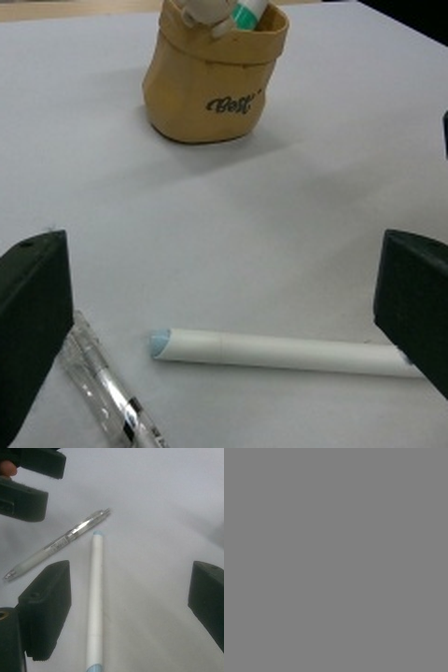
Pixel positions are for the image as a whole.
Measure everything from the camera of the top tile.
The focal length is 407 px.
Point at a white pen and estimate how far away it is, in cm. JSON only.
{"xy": [282, 354], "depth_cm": 17.0}
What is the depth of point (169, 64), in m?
0.245
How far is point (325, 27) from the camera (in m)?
0.496
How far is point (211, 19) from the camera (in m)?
0.210
